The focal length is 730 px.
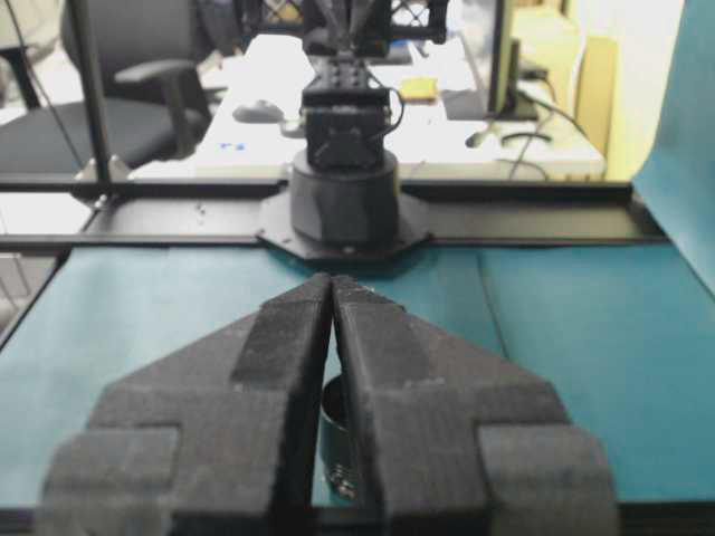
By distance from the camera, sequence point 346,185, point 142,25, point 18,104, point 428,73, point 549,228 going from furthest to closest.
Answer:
point 18,104 → point 142,25 → point 428,73 → point 549,228 → point 346,185

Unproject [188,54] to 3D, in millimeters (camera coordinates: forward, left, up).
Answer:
(1874, 426, 580)

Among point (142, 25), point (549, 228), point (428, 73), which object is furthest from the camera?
point (142, 25)

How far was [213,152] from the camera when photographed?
3.510 ft

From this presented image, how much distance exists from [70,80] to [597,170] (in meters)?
1.978

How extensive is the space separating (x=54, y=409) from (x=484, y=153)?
76.6 cm

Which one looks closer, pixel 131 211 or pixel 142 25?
pixel 131 211

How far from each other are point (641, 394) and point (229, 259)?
0.370 meters

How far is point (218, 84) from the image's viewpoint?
218.3 centimetres

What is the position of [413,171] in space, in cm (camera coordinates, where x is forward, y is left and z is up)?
(103.0, -8.6, 15.2)

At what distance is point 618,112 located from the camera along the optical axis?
68.45 inches

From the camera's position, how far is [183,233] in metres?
0.720

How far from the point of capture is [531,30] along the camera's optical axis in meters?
1.792

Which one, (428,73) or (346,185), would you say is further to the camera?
(428,73)

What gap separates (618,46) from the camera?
1.713 meters

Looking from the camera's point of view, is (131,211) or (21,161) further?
(21,161)

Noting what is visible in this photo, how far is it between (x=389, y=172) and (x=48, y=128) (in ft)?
4.523

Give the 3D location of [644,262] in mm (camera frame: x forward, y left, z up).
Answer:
(669, -268, 15)

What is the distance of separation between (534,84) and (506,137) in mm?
456

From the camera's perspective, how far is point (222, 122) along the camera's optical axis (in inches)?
47.12

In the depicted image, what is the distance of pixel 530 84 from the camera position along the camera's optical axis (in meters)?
1.526

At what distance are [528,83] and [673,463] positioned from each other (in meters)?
1.232

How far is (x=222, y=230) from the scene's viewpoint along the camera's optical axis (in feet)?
2.412
